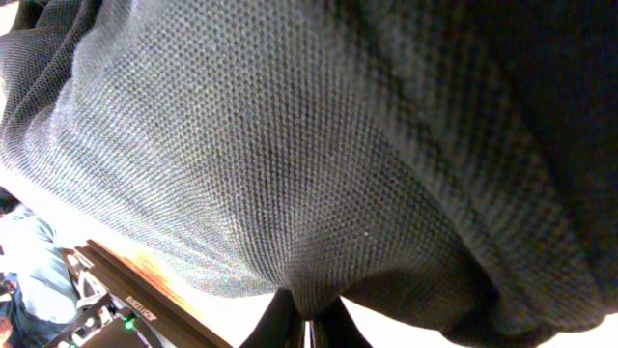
I need the actual distance from the surface at (93, 330) to the surface at (99, 108), not the on-screen one.
307 mm
What distance is the surface at (189, 119) from the camera at?
67 mm
is the surface at (292, 160) closer than 30 mm to the camera
Return a boolean.
false
Quick check: how far is the surface at (189, 119) from the surface at (155, 159)?
15 mm
distance camera the surface at (155, 159)
73 mm
If I'm looking through this camera, how far away is the surface at (99, 108)?
74 mm
Which would the camera see as farther away: the surface at (93, 330) or the surface at (192, 211)?
the surface at (93, 330)
